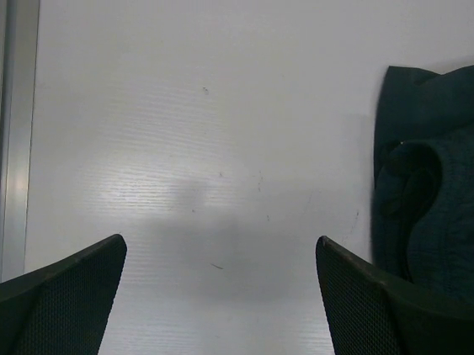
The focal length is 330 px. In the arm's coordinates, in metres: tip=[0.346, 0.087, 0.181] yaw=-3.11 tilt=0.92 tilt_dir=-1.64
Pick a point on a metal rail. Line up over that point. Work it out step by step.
Metal rail: at (0, 135)
Where the gripper would land: (201, 226)
Error right in the image ≈ -0.181 m
Error up in the image ≈ 0.081 m
Image right, in the arm's axes = (cos(yaw), sin(yaw)) = (cos(-3.11), sin(-3.11)) = (-1.000, -0.032)
Image up, in the arm's axes = (-sin(yaw), cos(yaw)) = (0.032, -1.000)
Move = error right × image right + error up × image up = -0.181 × (-1.000, -0.032) + 0.081 × (0.032, -1.000) = (0.184, -0.075) m
Goal = tip + move = (0.346, 0.087) + (0.184, -0.075) = (0.530, 0.012) m
Distance to move = √(0.184² + (-0.075)²) = 0.199 m
Lined up already (within 0.02 m)? 0.199 ≥ 0.02, so no
